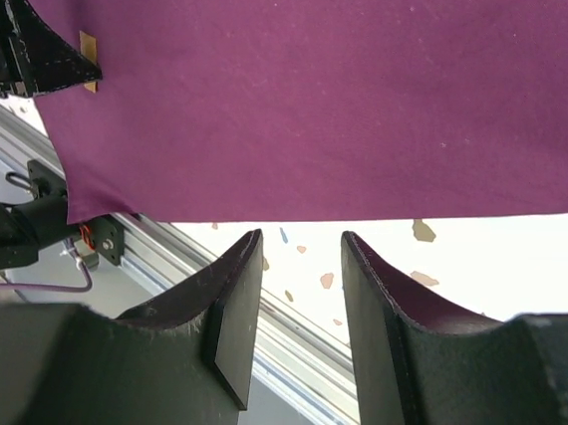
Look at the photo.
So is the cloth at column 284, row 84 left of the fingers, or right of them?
left

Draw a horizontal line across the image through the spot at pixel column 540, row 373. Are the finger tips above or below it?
Above

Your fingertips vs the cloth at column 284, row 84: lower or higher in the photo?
Lower

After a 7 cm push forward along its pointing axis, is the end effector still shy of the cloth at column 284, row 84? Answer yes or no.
Yes

